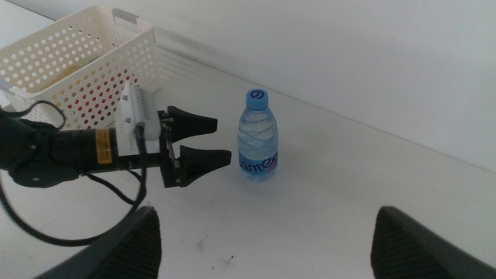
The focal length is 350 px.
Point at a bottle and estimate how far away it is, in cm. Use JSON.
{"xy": [258, 136], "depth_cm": 51.2}
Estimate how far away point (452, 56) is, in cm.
52.2
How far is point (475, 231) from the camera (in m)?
0.525
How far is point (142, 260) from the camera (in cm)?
10.1
